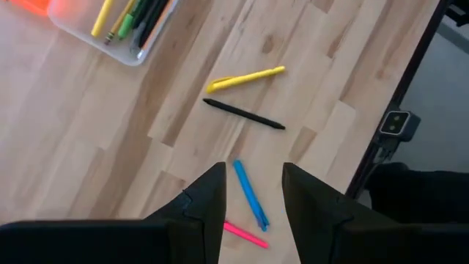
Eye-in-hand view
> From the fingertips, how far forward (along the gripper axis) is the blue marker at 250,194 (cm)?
24.3 cm
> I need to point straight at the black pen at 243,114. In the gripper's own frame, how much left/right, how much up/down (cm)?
0.1 cm to the right, then 4.9 cm down
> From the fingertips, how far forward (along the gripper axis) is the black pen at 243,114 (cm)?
28.5 cm
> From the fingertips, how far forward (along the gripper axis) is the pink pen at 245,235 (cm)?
22.6 cm
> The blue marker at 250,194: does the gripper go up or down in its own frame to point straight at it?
down
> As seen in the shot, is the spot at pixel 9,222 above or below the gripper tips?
below
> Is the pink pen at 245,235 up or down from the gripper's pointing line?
down
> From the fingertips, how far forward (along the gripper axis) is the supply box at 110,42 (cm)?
28.0 cm
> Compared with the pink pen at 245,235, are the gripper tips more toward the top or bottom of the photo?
top
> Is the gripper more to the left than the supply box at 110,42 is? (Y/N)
N
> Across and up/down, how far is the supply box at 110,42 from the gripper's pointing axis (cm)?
19.9 cm to the left, then 6.3 cm up
